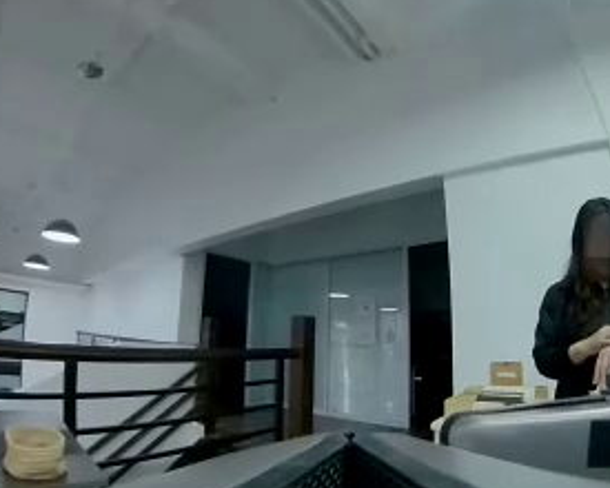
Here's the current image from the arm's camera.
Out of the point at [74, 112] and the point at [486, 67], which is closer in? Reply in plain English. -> The point at [486, 67] is closer to the camera.
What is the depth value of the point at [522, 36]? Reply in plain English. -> I'd say 6.1 ft.
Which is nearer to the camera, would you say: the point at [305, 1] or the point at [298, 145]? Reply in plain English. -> That's the point at [305, 1].
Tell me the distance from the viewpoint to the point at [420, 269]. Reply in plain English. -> Close to 13.5 ft.
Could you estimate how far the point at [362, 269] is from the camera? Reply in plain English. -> Roughly 15.3 ft from the viewpoint.
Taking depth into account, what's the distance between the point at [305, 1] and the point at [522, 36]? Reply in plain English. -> Straight line: 5.1 ft.
